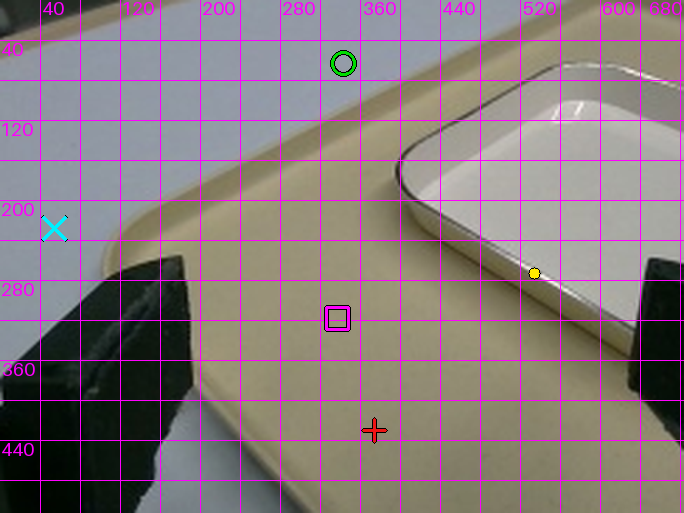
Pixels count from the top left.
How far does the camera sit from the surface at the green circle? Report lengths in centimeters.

36.8 cm

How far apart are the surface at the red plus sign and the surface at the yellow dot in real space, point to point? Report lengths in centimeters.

7.8 cm

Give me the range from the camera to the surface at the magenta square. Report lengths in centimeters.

21.7 cm

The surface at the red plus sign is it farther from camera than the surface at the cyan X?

No

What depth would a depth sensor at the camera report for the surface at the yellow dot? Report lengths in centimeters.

21.0 cm

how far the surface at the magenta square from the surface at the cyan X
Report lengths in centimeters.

13.7 cm

